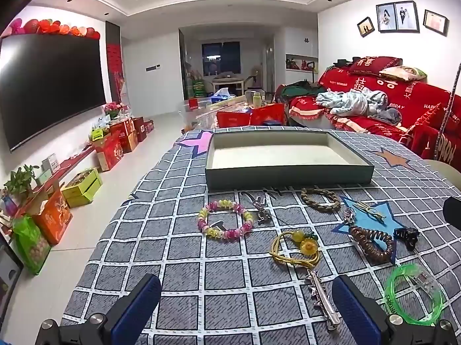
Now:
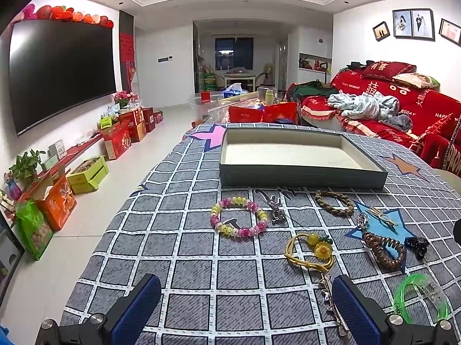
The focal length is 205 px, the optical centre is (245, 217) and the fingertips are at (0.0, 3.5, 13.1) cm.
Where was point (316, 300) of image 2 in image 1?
[303, 296]
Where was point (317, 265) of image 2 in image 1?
[302, 261]
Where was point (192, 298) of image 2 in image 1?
[181, 300]
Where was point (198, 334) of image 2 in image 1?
[187, 333]
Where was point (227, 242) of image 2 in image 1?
[214, 244]
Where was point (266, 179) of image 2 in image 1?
[252, 181]
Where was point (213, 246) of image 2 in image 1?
[201, 249]
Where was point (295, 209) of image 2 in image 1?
[281, 208]
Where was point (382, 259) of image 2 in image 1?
[371, 252]
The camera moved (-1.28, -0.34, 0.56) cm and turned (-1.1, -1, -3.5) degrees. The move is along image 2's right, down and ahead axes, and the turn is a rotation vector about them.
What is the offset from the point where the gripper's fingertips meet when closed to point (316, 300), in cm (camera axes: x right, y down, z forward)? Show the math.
In image 1: (303, 296)
Lens distortion: too large to triangulate
Estimated depth: about 16.3 cm
Right of the camera: about 6.3 cm
Down from the camera: about 7.4 cm
From the fingertips = (right, down, depth) - fingertips = (6.3, 7.4, 16.3) - (0.0, 3.5, 13.1) = (6.3, 3.9, 3.2) cm
Is that point where the fingertips would close? no
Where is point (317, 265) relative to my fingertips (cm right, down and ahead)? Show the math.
In image 1: (302, 261)
Lens distortion: too large to triangulate
Estimated depth: about 18.4 cm
Right of the camera: about 6.9 cm
Down from the camera: about 4.6 cm
From the fingertips = (right, down, depth) - fingertips = (6.9, 4.6, 18.4) - (0.0, 3.5, 13.1) = (6.9, 1.1, 5.3) cm
Is that point where the fingertips would close? no
